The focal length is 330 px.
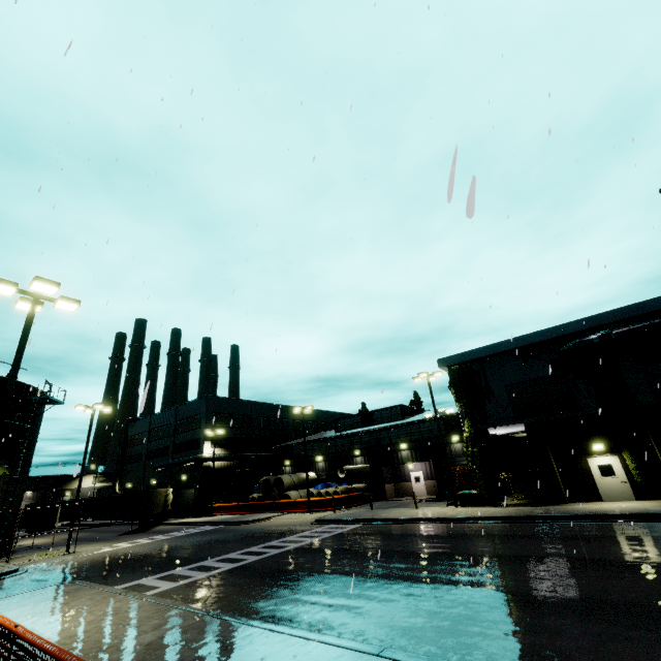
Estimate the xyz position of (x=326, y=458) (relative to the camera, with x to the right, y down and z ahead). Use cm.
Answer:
(-47, 1647, 4269)

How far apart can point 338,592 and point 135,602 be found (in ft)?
20.5

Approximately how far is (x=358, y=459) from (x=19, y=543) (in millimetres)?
36001

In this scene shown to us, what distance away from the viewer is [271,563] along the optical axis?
14.4m

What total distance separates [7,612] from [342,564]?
1102 centimetres

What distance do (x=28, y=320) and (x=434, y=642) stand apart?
14.7 meters

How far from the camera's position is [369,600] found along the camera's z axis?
9.09 m

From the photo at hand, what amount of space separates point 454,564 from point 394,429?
27.1 meters

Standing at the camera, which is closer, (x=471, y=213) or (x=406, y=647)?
(x=471, y=213)

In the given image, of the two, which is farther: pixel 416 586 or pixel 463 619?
pixel 416 586

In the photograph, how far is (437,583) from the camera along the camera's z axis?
389 inches

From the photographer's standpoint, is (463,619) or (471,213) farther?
(463,619)

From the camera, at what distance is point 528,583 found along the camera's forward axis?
9133mm

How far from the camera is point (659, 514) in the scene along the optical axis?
48.0 ft

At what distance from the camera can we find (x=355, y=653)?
5.98 meters

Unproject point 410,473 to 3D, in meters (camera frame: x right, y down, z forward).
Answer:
(9.11, 16.28, 37.62)

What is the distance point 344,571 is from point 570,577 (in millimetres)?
7062

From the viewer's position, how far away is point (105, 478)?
73.1 m

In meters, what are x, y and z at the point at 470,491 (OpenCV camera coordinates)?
(10.10, 11.59, 23.84)

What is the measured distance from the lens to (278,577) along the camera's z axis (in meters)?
12.2

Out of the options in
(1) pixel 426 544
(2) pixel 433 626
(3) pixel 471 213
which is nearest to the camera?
(3) pixel 471 213

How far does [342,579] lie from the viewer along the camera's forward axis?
1112 cm

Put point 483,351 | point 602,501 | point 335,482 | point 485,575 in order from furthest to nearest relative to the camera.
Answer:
point 335,482, point 483,351, point 602,501, point 485,575
